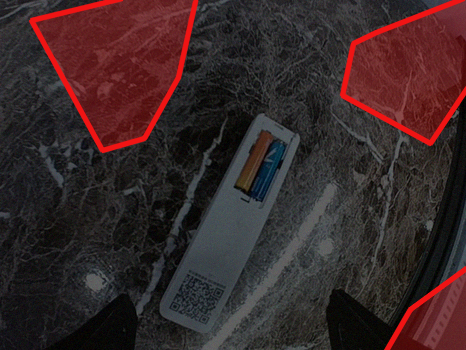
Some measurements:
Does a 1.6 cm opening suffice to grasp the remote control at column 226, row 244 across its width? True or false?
False
